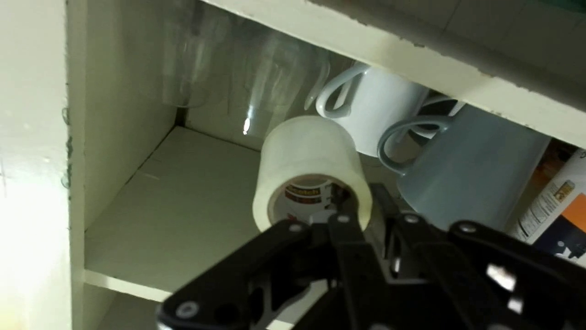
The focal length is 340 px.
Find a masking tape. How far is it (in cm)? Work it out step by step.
Position in the image: (311, 142)
Edges: (257, 174), (363, 172)
Span in the image = √((363 - 257)² + (174 - 172)²) = 106 px
True span ≈ 5.2 cm
Distance from the camera = focal length × true span / span in the image = 340 × 5.2 / 106 = 16.7 cm
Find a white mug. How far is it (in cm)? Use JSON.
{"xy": [380, 105], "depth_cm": 32.2}
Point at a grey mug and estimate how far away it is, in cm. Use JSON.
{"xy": [471, 160], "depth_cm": 27.1}
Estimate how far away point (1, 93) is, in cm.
18.9
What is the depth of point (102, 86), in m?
0.279
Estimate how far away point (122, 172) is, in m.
0.391
